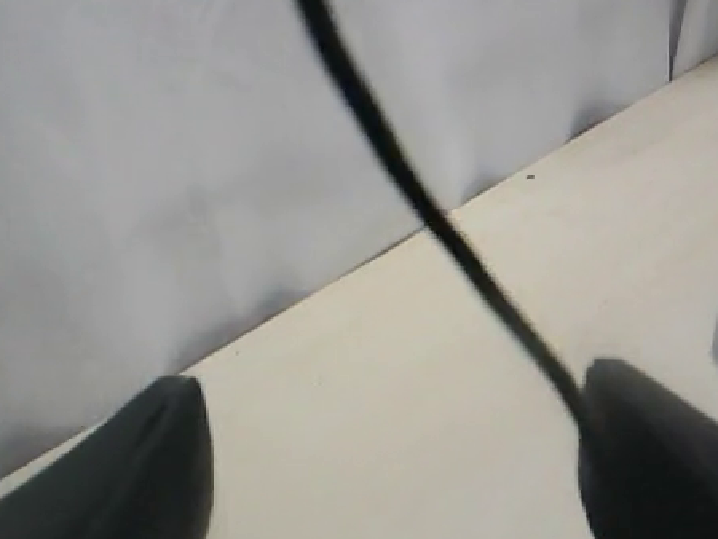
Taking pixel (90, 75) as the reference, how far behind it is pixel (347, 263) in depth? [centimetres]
~20.0 cm.
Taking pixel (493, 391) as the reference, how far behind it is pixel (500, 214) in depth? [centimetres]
~16.7 cm.
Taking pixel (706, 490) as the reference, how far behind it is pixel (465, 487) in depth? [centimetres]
~36.8 cm.
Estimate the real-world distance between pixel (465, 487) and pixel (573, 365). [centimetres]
~12.0 cm.
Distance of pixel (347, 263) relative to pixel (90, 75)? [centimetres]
~26.0 cm.
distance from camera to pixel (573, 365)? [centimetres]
~51.1 cm.
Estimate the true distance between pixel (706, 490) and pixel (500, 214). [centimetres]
~60.1 cm.
